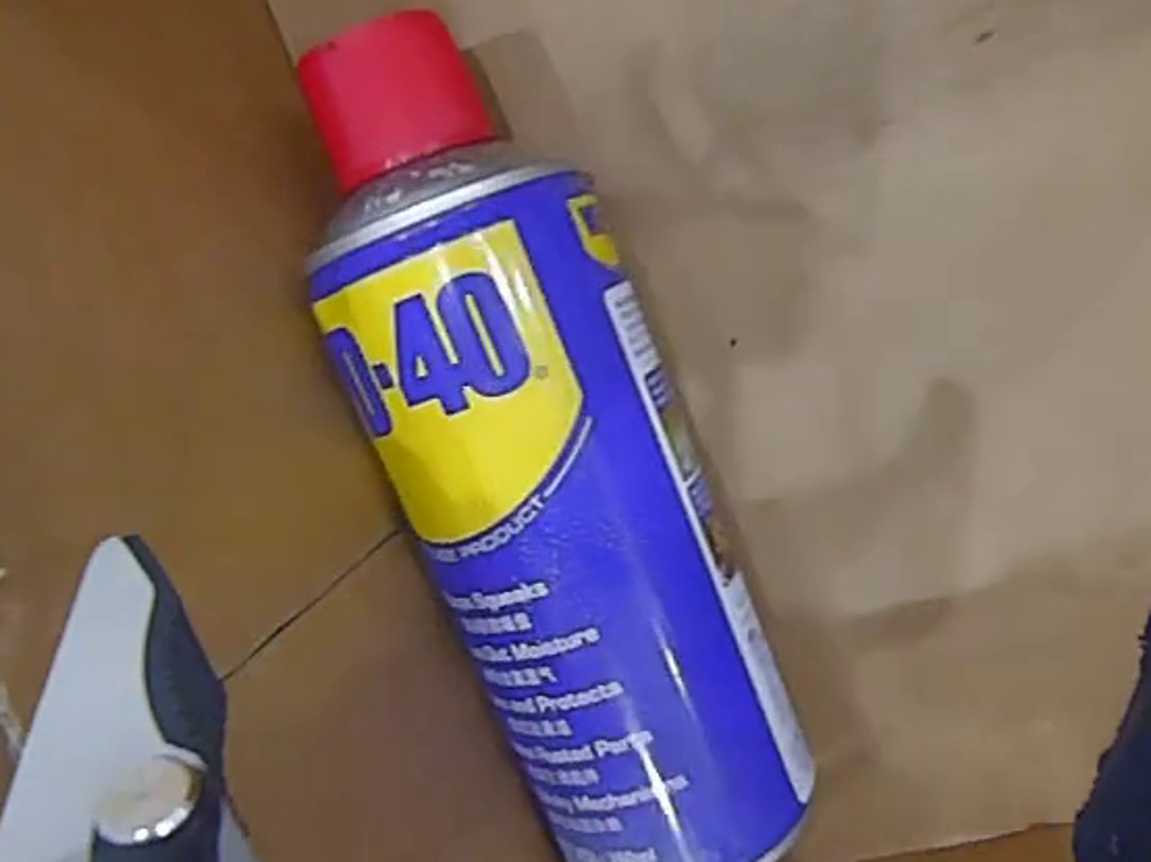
<question>Suppose the gripper picks items starting from the bottom of the frame and working up. Which of the spray can @ [478, 314] or the round red plastic cap @ [387, 86] does it pick first?</question>
<answer>the spray can</answer>
<question>Would it be wrong to call the round red plastic cap @ [387, 86] the larger one compared with the spray can @ [478, 314]?</question>
<answer>yes</answer>
<question>Reading the picture upward from its lower edge, which comes last, the spray can @ [478, 314] or the round red plastic cap @ [387, 86]?</question>
<answer>the round red plastic cap</answer>
<question>If an object sitting exactly at the photo's centre swapped places with the round red plastic cap @ [387, 86], which way would the round red plastic cap @ [387, 86] move, left or right?</question>
<answer>right</answer>
<question>For the sentence 'the round red plastic cap @ [387, 86] is ___ than the spray can @ [478, 314]', which word would give a correct statement, bigger or smaller?</question>
<answer>smaller</answer>
